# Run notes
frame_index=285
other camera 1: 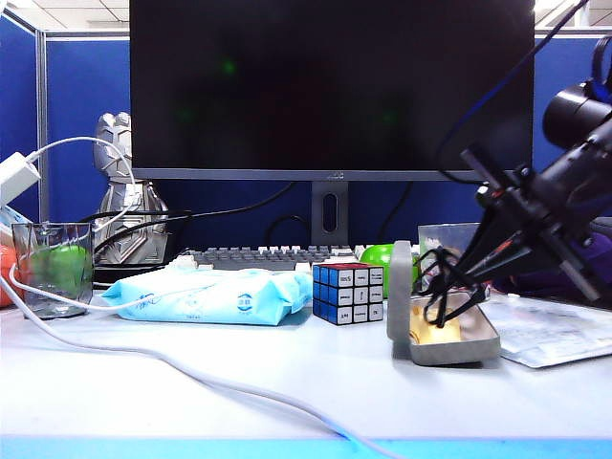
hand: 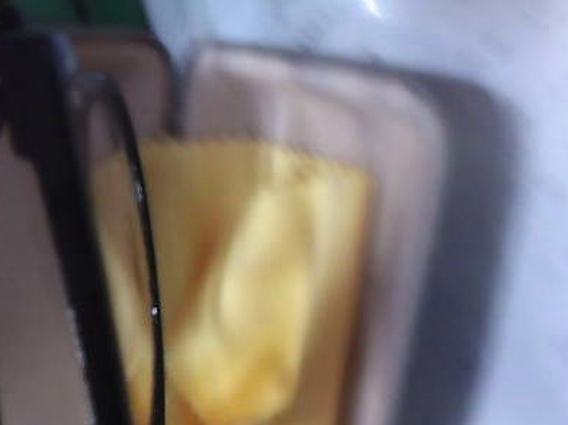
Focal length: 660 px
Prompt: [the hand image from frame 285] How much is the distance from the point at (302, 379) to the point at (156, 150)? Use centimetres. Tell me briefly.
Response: Looks like 5.1 cm.

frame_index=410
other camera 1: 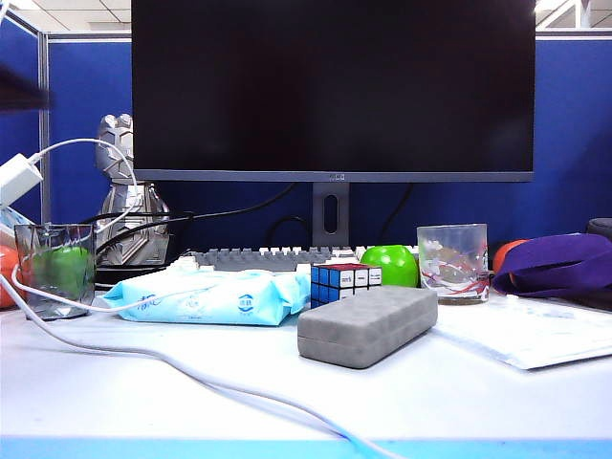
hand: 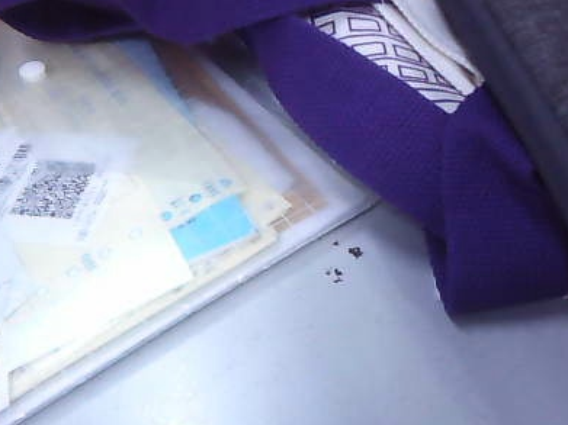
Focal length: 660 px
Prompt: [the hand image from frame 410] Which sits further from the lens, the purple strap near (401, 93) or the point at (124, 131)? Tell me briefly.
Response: The point at (124, 131), I'd say.

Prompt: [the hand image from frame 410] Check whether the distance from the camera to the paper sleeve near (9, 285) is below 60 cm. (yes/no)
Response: Yes

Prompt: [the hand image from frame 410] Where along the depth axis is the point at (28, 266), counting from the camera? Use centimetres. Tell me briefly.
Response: Roughly 23.4 cm.

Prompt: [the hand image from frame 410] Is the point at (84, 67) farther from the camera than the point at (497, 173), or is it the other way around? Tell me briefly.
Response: Probably the point at (84, 67).

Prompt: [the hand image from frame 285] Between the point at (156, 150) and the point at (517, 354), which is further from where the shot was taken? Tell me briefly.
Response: Probably the point at (156, 150).

